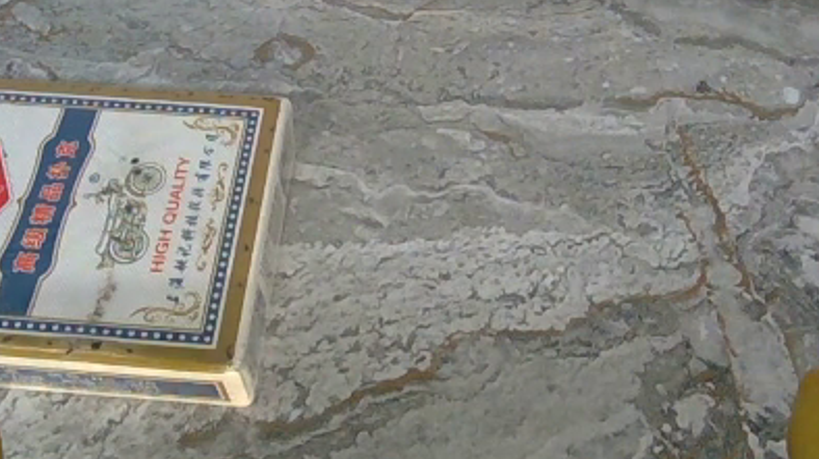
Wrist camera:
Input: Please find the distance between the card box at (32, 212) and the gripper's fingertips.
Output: 3.6 inches
